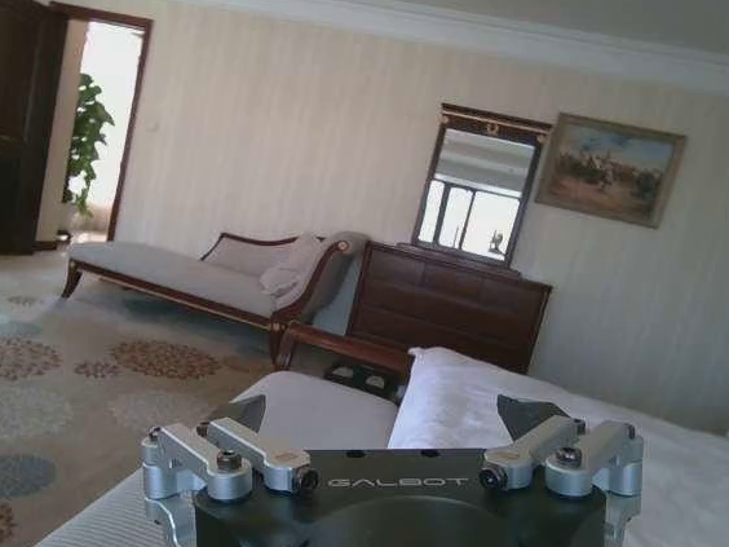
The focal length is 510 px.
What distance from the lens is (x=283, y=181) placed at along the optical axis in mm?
3816

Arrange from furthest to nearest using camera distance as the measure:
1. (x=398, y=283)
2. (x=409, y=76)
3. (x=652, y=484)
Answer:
(x=409, y=76) → (x=398, y=283) → (x=652, y=484)

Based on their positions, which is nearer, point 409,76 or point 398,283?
point 398,283

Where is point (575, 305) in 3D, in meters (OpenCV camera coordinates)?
(1.440, 0.222, 3.488)

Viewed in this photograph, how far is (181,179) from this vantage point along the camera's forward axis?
155.94 inches

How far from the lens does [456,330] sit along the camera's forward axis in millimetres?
3171

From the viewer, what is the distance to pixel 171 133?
3955 millimetres

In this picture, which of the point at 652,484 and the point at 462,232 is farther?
the point at 462,232

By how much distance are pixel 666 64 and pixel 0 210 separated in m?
4.985

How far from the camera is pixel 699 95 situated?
328.2cm

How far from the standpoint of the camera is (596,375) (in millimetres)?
3485

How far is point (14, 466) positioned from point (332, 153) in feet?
9.132

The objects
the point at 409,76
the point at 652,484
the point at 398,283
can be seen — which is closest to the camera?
the point at 652,484

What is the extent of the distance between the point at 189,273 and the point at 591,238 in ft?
8.759

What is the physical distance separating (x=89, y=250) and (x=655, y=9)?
12.069 feet

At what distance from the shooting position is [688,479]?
1076 mm

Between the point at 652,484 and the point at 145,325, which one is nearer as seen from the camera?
the point at 652,484

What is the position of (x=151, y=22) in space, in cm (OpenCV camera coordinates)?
(-164.0, -193.4, 393.4)

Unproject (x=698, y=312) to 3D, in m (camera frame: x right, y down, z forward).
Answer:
(2.190, 0.256, 3.352)

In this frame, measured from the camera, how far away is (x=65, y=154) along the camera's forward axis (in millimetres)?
4518

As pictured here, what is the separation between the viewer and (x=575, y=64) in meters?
3.405

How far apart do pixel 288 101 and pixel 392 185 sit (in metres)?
0.993

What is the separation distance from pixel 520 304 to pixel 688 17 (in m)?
1.819
